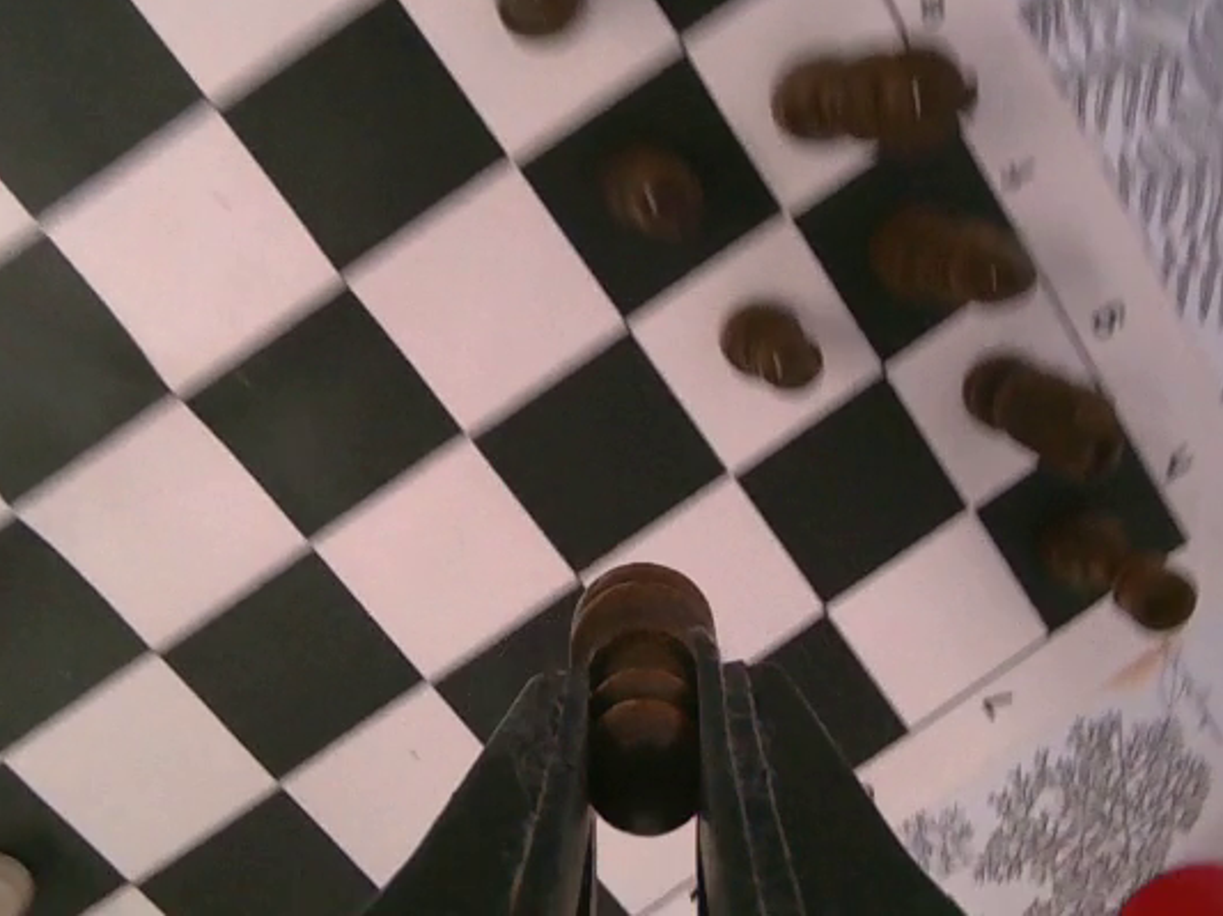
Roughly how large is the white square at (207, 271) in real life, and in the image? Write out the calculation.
True span ≈ 3.8 cm
Edges: (124, 160), (260, 342)
Apparent span = sqrt((260 - 124)^2 + (342 - 160)^2) = 227 px
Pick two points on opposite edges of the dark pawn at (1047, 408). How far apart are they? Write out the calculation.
True span ≈ 1.3 cm
Edges: (1028, 448), (1062, 380)
Apparent span = sqrt((1062 - 1028)^2 + (448 - 380)^2) = 76 px
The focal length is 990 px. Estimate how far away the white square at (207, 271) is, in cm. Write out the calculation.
Distance from the camera = focal length * true span / apparent span = 990 * 3.8 / 227 = 16.6 cm
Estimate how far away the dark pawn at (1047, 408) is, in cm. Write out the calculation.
Distance from the camera = focal length * true span / apparent span = 990 * 1.3 / 76 = 16.9 cm
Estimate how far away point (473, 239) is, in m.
0.180
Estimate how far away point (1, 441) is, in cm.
17.7
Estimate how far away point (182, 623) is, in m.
0.188
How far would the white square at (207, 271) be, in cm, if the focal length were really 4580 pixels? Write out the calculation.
Distance from the camera = focal length * true span / apparent span = 4580 * 3.8 / 227 = 76.7 cm
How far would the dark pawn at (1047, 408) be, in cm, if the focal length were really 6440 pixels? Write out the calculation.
Distance from the camera = focal length * true span / apparent span = 6440 * 1.3 / 76 = 110.2 cm
